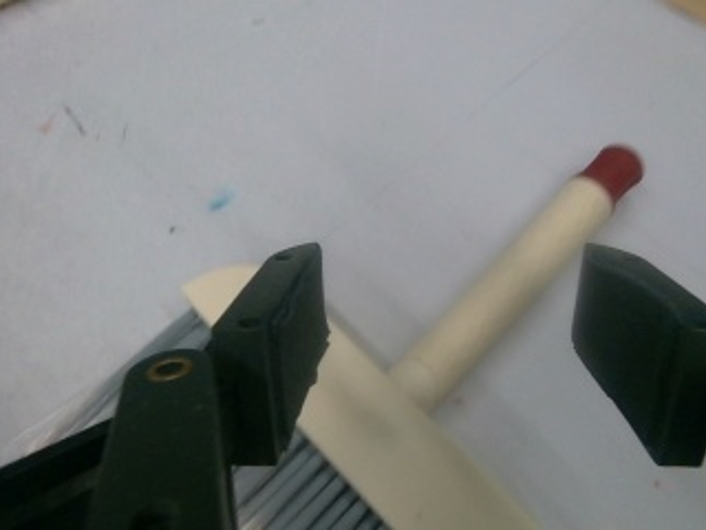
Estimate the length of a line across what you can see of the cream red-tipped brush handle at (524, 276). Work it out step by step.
Real size: about 2.1 cm
Edges: (500, 254), (540, 291)
Size in pixels = sqrt((540 - 500)^2 + (291 - 254)^2) = 54 px
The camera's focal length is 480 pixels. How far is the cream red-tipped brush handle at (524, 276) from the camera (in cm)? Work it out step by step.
Depth = focal length * real size / size in pixels = 480 * 2.1 / 54 = 18.7 cm
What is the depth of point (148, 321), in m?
0.183
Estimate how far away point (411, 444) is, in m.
0.145
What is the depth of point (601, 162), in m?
0.202
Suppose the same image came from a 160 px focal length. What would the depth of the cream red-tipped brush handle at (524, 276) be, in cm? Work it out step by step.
Depth = focal length * real size / size in pixels = 160 * 2.1 / 54 = 6.2 cm
